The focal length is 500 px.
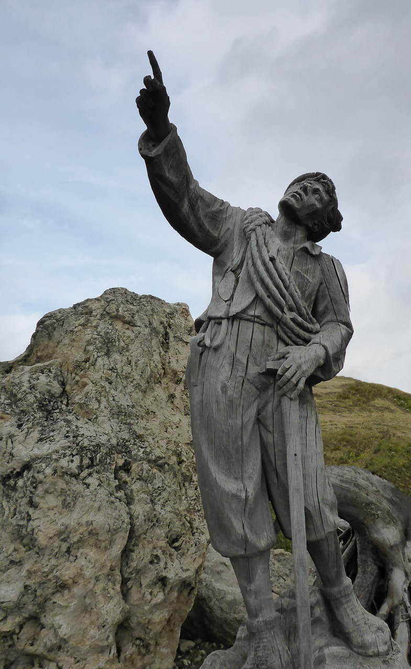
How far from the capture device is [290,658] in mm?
2480

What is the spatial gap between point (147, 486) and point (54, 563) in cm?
86

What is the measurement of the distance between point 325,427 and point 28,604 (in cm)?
521

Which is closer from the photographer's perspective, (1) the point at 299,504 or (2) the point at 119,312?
(1) the point at 299,504

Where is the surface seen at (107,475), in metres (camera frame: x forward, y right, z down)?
(3.73, -0.73, 1.05)

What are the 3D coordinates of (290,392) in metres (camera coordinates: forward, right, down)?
(2.56, 0.43, 0.30)

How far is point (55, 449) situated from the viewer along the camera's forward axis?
362 centimetres

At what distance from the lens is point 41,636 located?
329 cm

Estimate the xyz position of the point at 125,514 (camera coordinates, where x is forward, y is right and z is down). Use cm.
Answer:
(368, -58, 132)

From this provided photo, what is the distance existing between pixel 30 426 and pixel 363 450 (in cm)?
465

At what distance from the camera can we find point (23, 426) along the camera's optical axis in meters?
3.74

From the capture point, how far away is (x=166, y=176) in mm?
2607

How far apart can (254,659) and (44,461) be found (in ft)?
6.24

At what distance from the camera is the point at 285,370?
2.55 m

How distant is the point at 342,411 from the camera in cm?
892

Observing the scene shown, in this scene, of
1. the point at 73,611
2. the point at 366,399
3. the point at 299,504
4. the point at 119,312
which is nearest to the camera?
the point at 299,504

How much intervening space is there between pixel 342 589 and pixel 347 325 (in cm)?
145

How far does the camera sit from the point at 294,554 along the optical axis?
2.35m

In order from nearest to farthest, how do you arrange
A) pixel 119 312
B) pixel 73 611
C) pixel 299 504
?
pixel 299 504, pixel 73 611, pixel 119 312

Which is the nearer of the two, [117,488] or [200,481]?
[200,481]

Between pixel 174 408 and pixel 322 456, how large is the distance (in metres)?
2.14

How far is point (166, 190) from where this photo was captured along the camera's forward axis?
2.66 meters
